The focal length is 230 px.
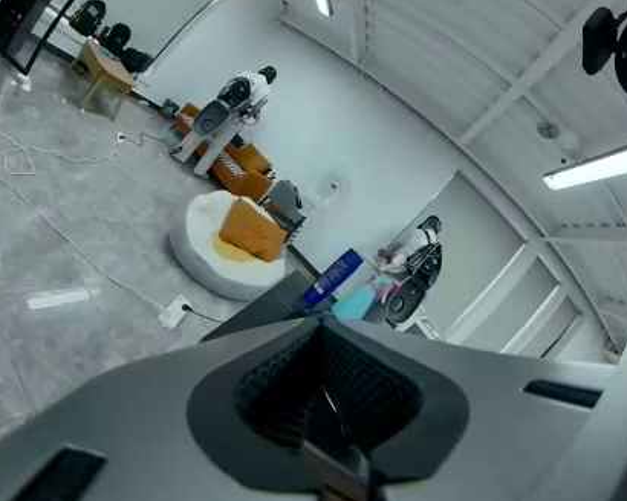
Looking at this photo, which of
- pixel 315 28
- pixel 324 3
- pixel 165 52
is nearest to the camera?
pixel 324 3

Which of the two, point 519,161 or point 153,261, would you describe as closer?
point 153,261

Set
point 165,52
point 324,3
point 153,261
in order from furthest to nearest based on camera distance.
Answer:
point 165,52
point 324,3
point 153,261

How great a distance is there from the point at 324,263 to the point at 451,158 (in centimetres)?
243.3

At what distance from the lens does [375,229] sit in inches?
124.64

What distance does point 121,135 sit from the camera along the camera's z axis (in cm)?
182.3

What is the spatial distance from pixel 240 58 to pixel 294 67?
116.8cm

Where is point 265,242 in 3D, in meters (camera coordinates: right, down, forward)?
(-0.401, -0.064, 1.908)

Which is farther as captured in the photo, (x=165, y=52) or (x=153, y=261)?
(x=165, y=52)

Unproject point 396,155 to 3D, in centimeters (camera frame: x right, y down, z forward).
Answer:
(120.2, -134.4, 295.8)

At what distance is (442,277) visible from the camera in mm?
3126

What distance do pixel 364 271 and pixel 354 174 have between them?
1397 mm

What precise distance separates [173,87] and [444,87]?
14.100 feet

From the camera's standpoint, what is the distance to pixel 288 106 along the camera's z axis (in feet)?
10.40

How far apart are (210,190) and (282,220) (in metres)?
1.07

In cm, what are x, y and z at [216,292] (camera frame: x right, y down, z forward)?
(-63.8, 29.2, 149.4)

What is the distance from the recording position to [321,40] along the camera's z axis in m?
2.75

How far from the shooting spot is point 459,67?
1.65 metres

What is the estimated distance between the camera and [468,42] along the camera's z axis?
1.27 meters

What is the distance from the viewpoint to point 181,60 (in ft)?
8.73

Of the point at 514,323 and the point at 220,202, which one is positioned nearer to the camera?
the point at 220,202

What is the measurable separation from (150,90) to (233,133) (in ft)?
6.82

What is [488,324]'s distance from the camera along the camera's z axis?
3.06 meters
